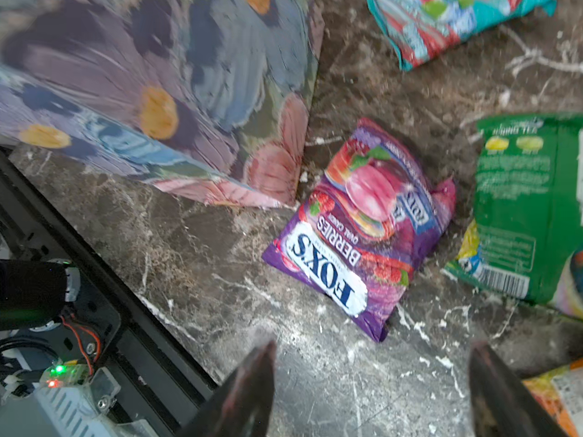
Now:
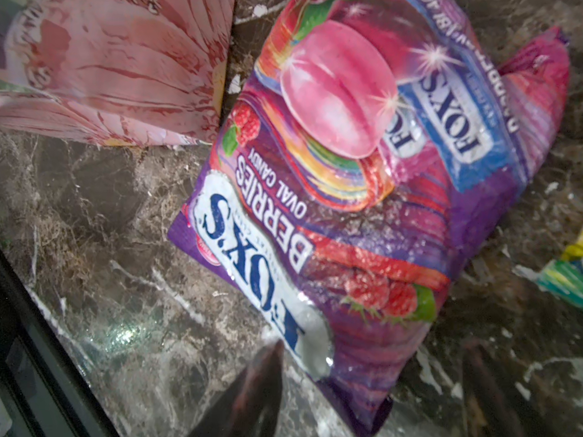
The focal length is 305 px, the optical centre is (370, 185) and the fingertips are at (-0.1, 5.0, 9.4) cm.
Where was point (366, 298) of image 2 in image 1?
[382, 275]
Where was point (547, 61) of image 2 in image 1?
[448, 189]
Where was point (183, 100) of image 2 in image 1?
[285, 186]
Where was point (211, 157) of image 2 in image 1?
[301, 215]
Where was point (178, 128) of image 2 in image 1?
[282, 200]
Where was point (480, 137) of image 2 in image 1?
[424, 215]
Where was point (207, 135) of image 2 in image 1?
[291, 203]
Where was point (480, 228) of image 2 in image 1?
[424, 249]
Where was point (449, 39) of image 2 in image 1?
[414, 180]
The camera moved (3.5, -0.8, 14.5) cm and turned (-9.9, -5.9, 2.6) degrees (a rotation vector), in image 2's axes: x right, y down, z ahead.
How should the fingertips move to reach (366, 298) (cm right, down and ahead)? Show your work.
In image 1: (382, 275)
Lens distortion: small
With the camera's turn undone = (382, 275) rotated by (9.9, 5.9, -2.6) degrees = (416, 219)
Disparity in y = 219 - 298 = -79 px
Pixels from centre = 219 - 185 = 34 px
Depth = (focal length * move down - pixels from centre * move ahead) / disparity = (305 * (-0.8) - 34 * 14.5) / (-79) = (-244 - 493) / (-79) = -737 / (-79) = 9.3 cm
Right of the camera ~ -0.1 cm
Down from the camera ~ 3.3 cm
From the fingertips = (right, down, depth) - fingertips = (-0.1, 3.3, 9.3) - (-0.1, 5.0, 9.4) = (0.0, -1.7, -0.1) cm
Would the fingertips close on that exact spot? maybe
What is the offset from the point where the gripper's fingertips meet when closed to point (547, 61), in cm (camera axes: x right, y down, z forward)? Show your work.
In image 1: (448, 189)
Lens distortion: small, but non-square pixels can throw off triangulation
Depth ~ 8.5 cm
Right of the camera ~ 4.9 cm
Down from the camera ~ -3.2 cm
From the fingertips = (right, down, depth) - fingertips = (4.9, -3.2, 8.5) - (-0.1, 5.0, 9.4) = (5.0, -8.2, -0.9) cm
Would the fingertips close on that exact spot? no
